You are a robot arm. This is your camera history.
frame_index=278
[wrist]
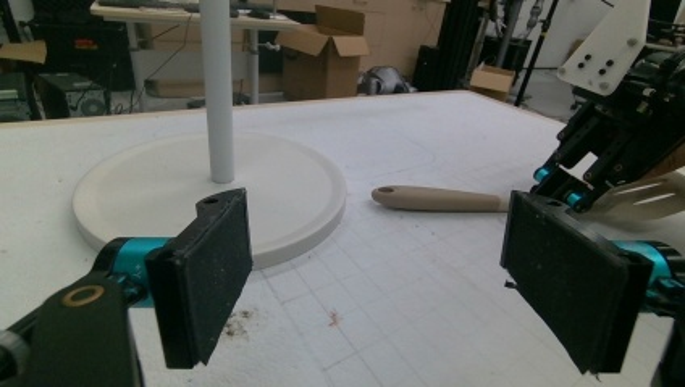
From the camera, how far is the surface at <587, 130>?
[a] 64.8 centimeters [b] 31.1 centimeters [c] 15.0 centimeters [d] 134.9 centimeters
b
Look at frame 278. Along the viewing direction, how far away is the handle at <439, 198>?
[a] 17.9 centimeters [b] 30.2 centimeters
b
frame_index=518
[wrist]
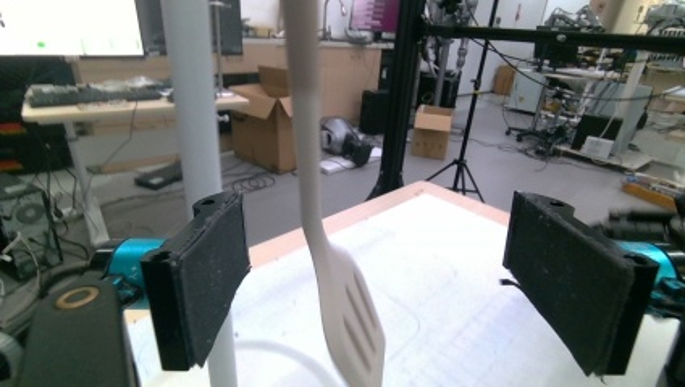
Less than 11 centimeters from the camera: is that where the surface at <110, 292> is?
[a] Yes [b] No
a
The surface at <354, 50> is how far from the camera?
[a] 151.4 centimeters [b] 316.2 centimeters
b
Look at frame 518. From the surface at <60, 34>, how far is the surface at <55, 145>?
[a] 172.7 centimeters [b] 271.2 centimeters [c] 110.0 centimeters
c
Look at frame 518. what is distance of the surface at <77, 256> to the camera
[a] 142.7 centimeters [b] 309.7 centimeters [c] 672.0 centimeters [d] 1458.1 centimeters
a
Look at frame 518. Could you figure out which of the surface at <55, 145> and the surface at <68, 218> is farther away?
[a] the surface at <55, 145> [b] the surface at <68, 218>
a
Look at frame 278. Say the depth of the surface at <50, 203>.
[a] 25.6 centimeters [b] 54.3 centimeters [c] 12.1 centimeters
a
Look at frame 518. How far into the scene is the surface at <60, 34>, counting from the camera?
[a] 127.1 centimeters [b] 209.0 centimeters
a
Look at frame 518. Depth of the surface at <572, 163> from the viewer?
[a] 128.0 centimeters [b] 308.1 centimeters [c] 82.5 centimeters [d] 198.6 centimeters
b
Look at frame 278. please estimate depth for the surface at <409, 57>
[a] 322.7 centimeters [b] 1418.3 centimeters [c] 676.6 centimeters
a
